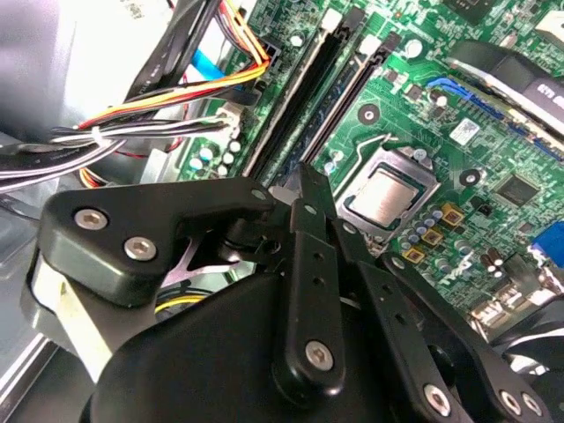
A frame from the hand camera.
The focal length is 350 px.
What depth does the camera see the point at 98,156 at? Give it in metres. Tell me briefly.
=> The range from the camera to the point at 98,156 is 0.167 metres.
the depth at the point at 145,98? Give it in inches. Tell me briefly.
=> The distance from the camera to the point at 145,98 is 5.8 inches.
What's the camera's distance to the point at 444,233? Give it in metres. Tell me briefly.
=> The distance between the lens and the point at 444,233 is 0.232 metres.
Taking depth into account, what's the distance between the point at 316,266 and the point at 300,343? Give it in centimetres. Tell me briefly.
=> The estimated distance from the point at 300,343 to the point at 316,266 is 2.8 centimetres.
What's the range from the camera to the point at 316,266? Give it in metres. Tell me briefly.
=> Along the camera's viewing axis, the point at 316,266 is 0.091 metres out.
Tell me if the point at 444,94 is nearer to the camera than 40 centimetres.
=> yes
